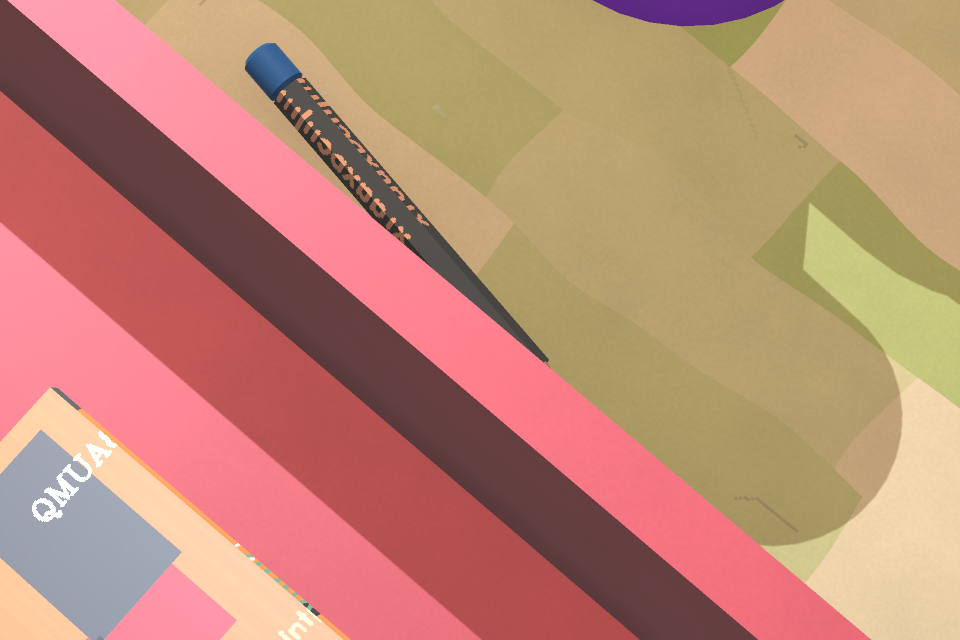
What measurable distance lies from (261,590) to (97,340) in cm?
10.5

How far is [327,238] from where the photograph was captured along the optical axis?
1.416 ft

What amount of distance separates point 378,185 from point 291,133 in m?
0.024

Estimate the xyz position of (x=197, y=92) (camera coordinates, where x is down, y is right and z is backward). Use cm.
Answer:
(-3.6, -4.5, -43.6)

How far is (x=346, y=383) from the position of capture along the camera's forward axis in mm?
539

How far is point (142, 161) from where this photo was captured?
0.484 meters

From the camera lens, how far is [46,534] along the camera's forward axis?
1.546 feet

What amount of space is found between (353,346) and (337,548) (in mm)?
69

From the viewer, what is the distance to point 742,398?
548mm

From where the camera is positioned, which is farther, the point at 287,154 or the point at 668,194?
the point at 668,194

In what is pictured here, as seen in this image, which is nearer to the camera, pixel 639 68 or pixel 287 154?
pixel 287 154

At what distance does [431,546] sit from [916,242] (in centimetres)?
11.6

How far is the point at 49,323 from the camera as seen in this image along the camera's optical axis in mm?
549

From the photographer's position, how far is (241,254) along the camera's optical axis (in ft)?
1.610

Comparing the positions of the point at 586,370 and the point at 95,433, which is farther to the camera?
the point at 586,370

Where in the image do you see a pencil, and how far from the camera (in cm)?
[370, 180], 54.9 cm

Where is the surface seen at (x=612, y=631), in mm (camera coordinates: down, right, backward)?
(61, 26, -535)

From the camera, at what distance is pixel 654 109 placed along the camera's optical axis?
0.560 m
